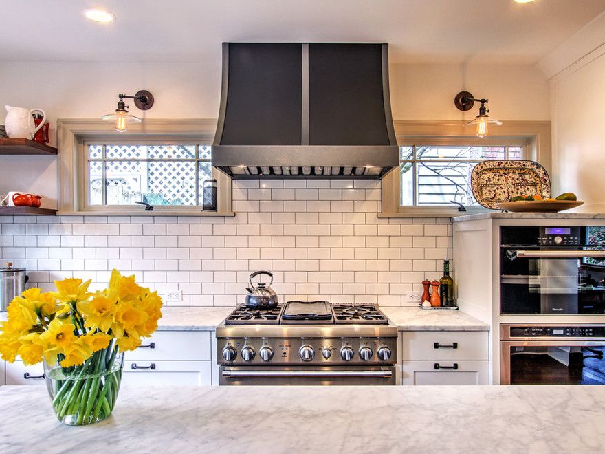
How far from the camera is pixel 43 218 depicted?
2901 mm

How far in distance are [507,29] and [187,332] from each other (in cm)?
256

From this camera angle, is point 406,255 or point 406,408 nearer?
point 406,408

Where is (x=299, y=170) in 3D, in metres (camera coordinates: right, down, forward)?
(-0.02, -0.36, 2.61)

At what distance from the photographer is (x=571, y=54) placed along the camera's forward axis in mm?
2575

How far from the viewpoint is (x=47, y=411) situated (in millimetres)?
1061

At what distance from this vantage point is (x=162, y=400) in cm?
114

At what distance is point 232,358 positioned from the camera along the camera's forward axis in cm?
227

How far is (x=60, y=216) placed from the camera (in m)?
2.90

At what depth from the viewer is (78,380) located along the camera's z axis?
944 mm

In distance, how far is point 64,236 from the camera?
291 centimetres

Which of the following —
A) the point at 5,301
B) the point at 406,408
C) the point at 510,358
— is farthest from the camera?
the point at 5,301

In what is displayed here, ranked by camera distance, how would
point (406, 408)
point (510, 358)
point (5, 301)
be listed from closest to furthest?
point (406, 408) → point (510, 358) → point (5, 301)

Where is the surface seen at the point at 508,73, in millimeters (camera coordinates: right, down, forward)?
(1467, -1095, 2921)

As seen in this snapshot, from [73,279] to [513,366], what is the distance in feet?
7.43

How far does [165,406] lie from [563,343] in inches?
85.2

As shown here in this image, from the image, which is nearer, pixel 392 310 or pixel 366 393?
pixel 366 393

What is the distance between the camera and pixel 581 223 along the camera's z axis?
7.50 feet

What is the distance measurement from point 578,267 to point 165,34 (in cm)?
276

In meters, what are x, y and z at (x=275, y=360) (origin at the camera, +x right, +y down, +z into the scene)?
(-0.15, 0.74, 2.28)

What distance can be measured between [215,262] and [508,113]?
2.34 meters

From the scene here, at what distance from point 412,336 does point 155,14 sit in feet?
7.51

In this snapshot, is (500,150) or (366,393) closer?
(366,393)
